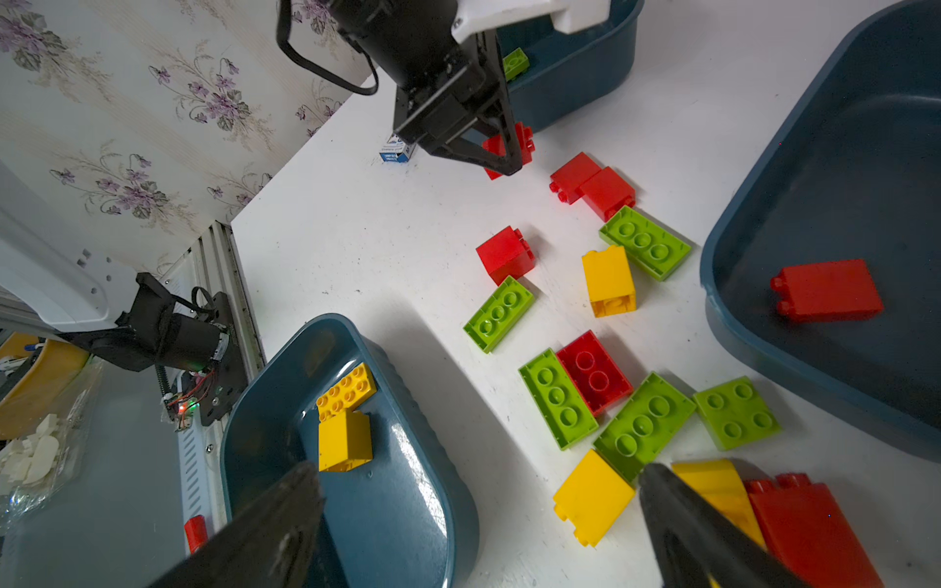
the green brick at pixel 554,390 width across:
0.03m
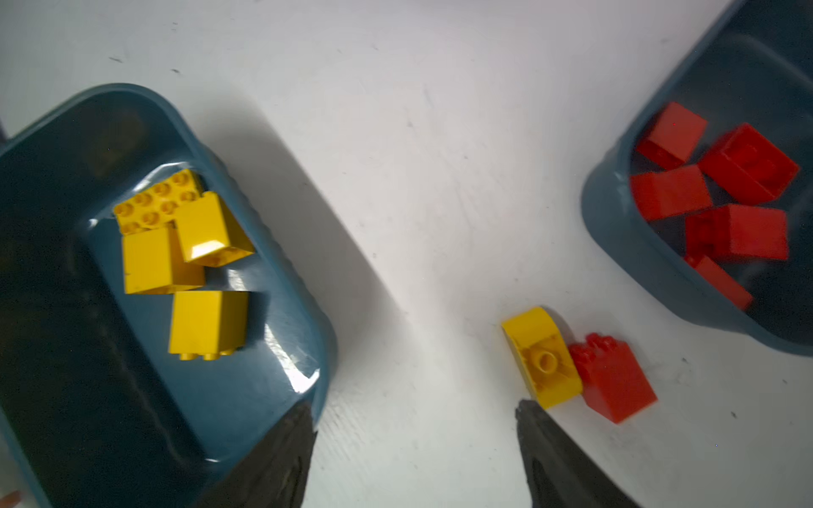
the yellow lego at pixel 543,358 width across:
0.03m
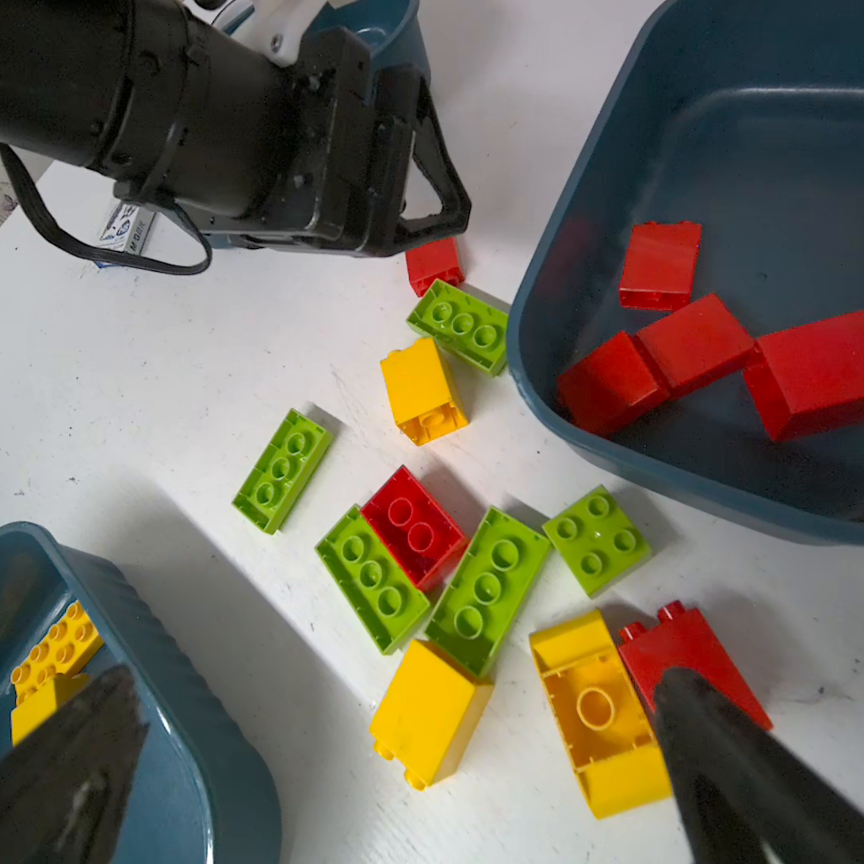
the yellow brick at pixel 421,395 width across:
0.03m
